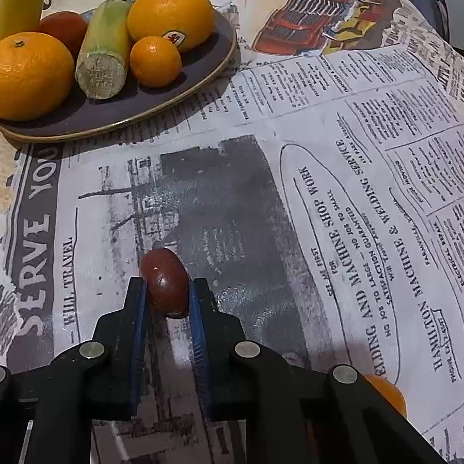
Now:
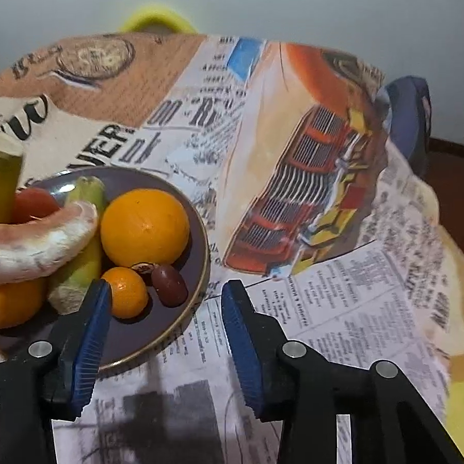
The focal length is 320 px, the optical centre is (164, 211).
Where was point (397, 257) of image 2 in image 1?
[423, 58]
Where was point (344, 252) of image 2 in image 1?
[370, 47]
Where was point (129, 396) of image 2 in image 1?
[167, 154]
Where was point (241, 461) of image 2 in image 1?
[310, 217]
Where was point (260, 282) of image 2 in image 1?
[292, 58]
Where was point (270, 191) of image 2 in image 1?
[289, 6]
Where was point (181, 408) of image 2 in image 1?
[229, 160]
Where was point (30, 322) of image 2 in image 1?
[59, 109]
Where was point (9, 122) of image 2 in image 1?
out of view
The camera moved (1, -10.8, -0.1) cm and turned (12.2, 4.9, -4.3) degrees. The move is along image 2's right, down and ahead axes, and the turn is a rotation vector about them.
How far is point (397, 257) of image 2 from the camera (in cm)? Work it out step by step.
Same point in image 1: (423, 58)
Lens distortion: too large to triangulate
Depth ≈ 21.6 cm
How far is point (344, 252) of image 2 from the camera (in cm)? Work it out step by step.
Same point in image 1: (370, 47)
Lens distortion: too large to triangulate
Depth ≈ 22.9 cm
